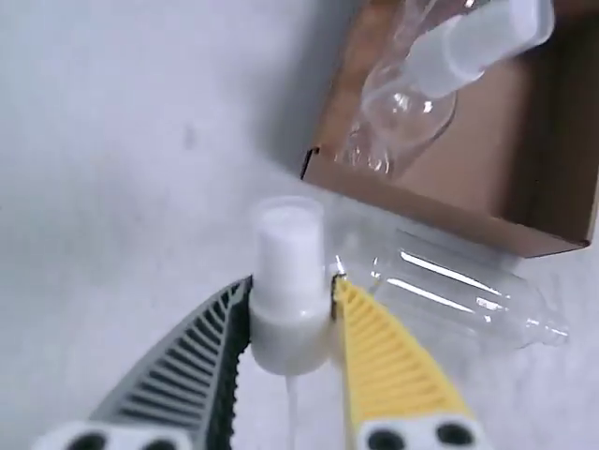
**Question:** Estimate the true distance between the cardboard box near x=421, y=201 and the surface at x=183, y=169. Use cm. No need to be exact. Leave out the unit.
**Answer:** 14

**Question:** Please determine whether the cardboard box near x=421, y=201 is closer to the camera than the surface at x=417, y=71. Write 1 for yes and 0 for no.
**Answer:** 0

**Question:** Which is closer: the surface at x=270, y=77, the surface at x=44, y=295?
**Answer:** surface at x=44, y=295

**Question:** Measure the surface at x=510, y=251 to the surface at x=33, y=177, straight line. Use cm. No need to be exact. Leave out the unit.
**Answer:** 29

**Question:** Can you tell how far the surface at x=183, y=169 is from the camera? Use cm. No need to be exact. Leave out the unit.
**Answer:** 26

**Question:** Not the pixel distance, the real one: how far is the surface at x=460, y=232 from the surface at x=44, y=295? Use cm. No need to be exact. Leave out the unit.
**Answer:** 24

